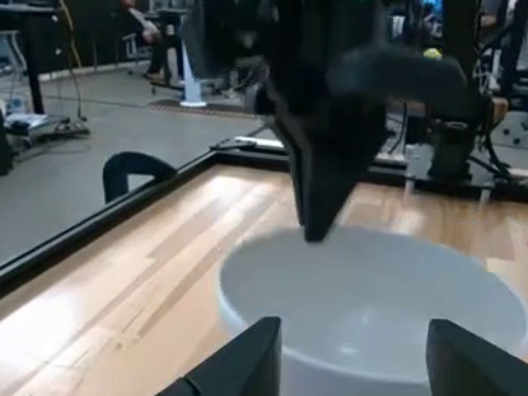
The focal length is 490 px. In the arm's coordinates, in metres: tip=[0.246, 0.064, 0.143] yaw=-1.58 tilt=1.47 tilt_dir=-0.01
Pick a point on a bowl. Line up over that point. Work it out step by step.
Bowl: pixel (356, 289)
Spot straight below the gripper: below the picture
Error right in the picture ≈ 0.014 m
Error up in the picture ≈ 0.165 m
Picture right, in the arm's axes = (cos(yaw), sin(yaw)) = (cos(-1.58), sin(-1.58)) = (-0.009, -1.000)
Picture up, in the arm's axes = (-sin(yaw), cos(yaw)) = (1.000, -0.009)
Move = error right * picture right + error up * picture up = 0.014 * (-0.009, -1.000) + 0.165 * (1.000, -0.009) = (0.165, -0.015) m
Goal = tip + move = (0.246, 0.064) + (0.165, -0.015) = (0.411, 0.049) m
Distance to move = sqrt(0.165^2 + (-0.015)^2) = 0.166 m
Lined up to begin with (within 0.02 m)? 0.166 >= 0.02, so no
